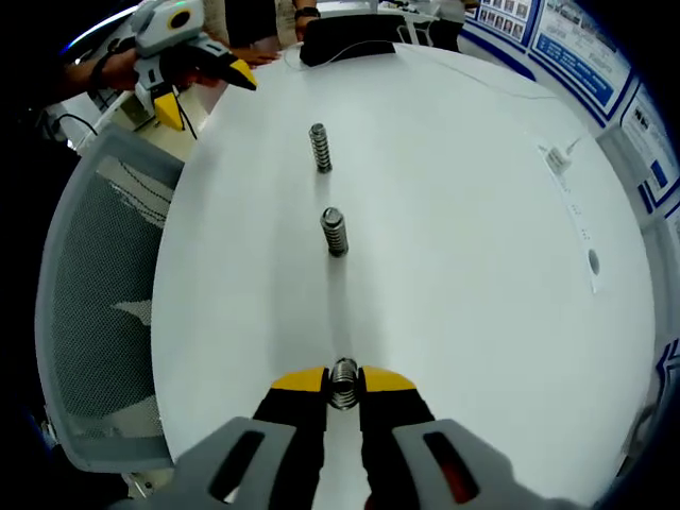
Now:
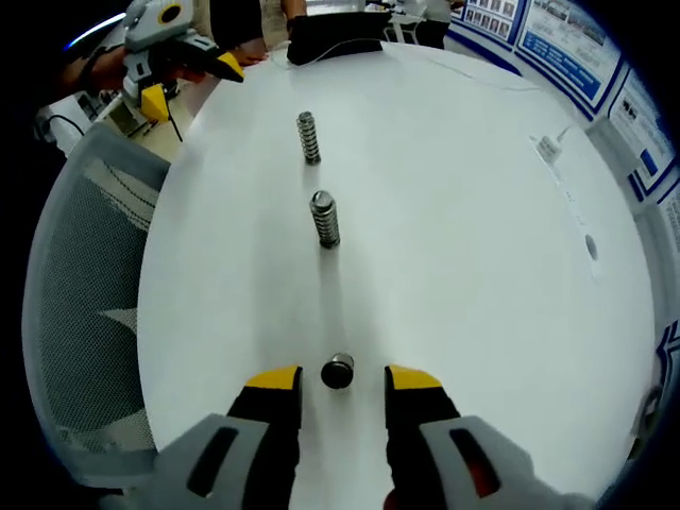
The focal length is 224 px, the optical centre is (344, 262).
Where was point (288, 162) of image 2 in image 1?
[300, 167]
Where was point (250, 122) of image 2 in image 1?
[263, 125]
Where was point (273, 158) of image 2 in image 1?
[286, 164]
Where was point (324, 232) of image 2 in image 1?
[333, 243]
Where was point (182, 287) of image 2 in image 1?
[197, 287]
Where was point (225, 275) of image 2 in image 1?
[239, 278]
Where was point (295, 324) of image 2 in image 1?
[305, 327]
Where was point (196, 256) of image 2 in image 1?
[210, 258]
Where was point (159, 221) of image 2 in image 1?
[175, 221]
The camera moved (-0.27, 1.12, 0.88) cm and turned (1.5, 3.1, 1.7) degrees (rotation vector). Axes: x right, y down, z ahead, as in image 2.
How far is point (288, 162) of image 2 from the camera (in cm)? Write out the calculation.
In image 1: (300, 167)
Lens distortion: too large to triangulate
Depth by eye ≈ 21.4 cm
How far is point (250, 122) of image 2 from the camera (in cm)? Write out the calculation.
In image 1: (263, 125)
Lens distortion: too large to triangulate
Depth by eye ≈ 24.8 cm
